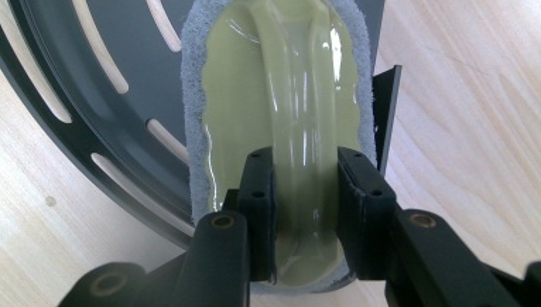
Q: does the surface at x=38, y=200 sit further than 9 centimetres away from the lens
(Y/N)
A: Y
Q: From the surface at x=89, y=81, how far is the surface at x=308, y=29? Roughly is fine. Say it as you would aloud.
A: fifteen centimetres
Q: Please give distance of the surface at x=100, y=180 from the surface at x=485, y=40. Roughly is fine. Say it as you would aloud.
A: twenty-four centimetres
